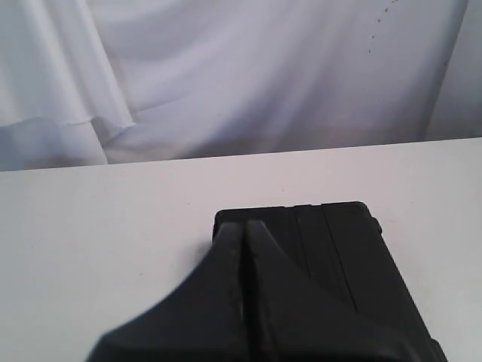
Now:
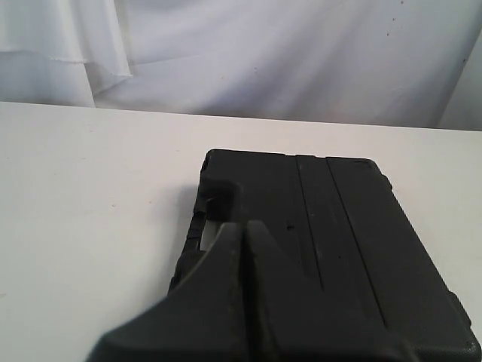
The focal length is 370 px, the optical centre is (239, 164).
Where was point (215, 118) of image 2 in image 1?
[218, 159]
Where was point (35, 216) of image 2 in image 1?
[76, 295]
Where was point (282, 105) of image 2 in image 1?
[278, 128]
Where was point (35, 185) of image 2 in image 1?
[70, 261]
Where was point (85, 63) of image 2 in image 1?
[91, 120]
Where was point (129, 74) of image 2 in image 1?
[132, 123]
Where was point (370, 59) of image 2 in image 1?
[356, 76]
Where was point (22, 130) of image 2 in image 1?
[47, 202]
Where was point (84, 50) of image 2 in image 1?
[88, 108]
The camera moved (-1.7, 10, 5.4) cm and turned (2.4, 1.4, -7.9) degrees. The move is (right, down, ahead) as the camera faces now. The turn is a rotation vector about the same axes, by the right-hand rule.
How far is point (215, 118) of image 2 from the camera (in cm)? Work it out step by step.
Same point in image 1: (218, 159)
Lens distortion: small
With the camera's turn undone = (218, 159) rotated by (-2.4, -1.4, 7.9) degrees = (209, 171)
Disparity in y = 171 - 118 = 53 px
Pixels from centre = 171 - 164 = 7 px
Depth = (focal length * move down - pixels from centre * move ahead) / disparity = (370 * 10 - 7 * 5.4) / 53 = (3700 - 37.8) / 53 = 3662.2 / 53 = 69.1 cm
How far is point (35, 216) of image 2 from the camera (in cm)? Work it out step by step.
Same point in image 1: (76, 295)
Lens distortion: small
With the camera's turn undone = (76, 295) rotated by (-2.4, -1.4, 7.9) degrees = (45, 289)
Disparity in y = 289 - 216 = 73 px
Pixels from centre = 289 - 164 = 125 px
Depth = (focal length * move down - pixels from centre * move ahead) / disparity = (370 * 10 - 125 * 5.4) / 73 = (3700 - 675) / 73 = 3025 / 73 = 41.4 cm
